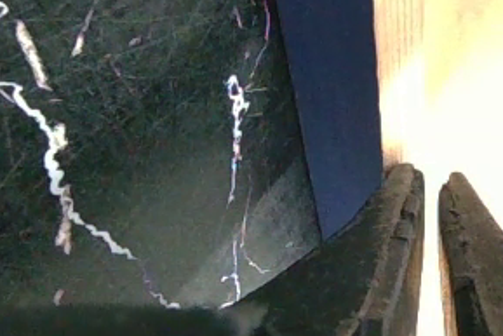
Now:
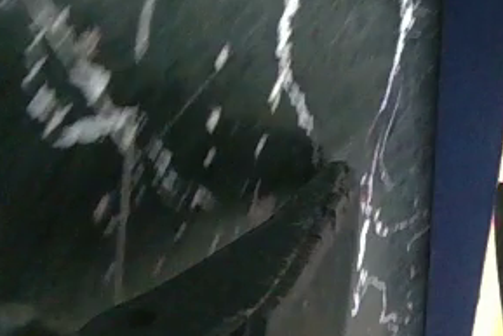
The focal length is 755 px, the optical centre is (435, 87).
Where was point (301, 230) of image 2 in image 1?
on the gripper
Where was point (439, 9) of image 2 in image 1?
[283, 79]
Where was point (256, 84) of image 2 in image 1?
[25, 242]
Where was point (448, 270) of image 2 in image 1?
hidden
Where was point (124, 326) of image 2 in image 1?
on the gripper
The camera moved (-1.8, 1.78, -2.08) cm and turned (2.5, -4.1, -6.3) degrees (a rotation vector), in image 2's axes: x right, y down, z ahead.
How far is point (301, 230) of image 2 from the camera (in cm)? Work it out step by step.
Same point in image 1: it moves with the camera, so can't triangulate
Estimated depth ≈ 10.6 cm
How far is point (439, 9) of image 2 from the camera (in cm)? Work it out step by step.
Same point in image 1: (283, 79)
Lens distortion: small
Corrected for the turn = (283, 79) rotated by (-2.5, 4.1, 6.3) degrees = (338, 98)
Disparity in x = 338 − 439 = -101 px
Pixels from centre = 338 − 435 = -97 px
Depth = (focal length × move right − pixels from centre × move ahead) / disparity = (755 × (-1.8) − (-97) × (-2.08)) / (-101) = (-1359 − 201.76) / (-101) = -1560.76 / (-101) = 15.5 cm
